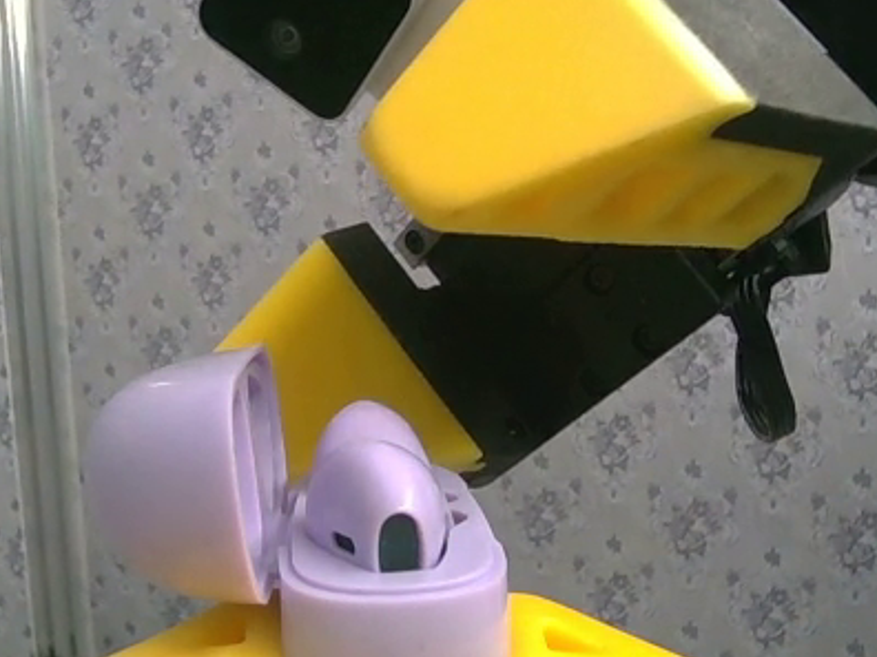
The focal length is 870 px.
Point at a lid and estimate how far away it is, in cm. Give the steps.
Position in the image: (189, 470)
Endpoints: (177, 364), (198, 595)
Size in pixels = √((198 − 177)² + (595 − 364)²) = 232 px
True size ≈ 2.1 cm
Depth = focal length × true size ÷ size in pixels = 870 × 2.1 ÷ 232 = 7.9 cm
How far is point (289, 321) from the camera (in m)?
0.178
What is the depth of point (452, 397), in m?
0.168
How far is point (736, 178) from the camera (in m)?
0.095
